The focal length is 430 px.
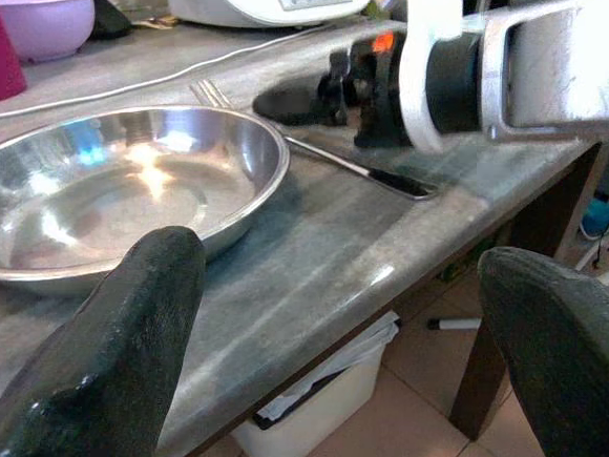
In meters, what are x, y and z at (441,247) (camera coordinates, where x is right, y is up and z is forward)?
(0.067, -0.009, 0.205)

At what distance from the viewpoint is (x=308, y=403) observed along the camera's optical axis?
710 mm

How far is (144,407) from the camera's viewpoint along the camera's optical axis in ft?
0.228

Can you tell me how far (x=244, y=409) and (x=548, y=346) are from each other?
0.359 feet

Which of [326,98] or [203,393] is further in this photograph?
[326,98]

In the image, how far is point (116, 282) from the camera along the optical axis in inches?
2.83

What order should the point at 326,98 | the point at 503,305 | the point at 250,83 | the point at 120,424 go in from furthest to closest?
the point at 250,83 → the point at 326,98 → the point at 503,305 → the point at 120,424

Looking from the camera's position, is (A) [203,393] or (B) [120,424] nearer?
(B) [120,424]

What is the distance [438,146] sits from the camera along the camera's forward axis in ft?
0.691

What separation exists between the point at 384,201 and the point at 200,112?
0.125 metres

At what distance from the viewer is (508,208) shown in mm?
238

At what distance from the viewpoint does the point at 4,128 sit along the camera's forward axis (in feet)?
1.104

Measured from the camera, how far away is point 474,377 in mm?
743

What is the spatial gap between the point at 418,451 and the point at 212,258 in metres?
0.805

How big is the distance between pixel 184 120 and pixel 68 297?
5.12 inches

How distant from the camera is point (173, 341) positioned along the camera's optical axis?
0.082 metres

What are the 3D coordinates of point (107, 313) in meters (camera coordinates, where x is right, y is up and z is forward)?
(-0.030, -0.013, 0.065)

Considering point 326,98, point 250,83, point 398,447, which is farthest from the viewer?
point 398,447

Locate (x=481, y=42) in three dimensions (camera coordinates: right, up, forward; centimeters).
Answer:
(7.6, 7.9, 17.9)

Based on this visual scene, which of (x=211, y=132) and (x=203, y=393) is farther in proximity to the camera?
(x=211, y=132)

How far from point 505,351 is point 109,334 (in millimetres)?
76

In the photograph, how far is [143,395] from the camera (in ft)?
0.227

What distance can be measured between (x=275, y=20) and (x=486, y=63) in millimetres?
429
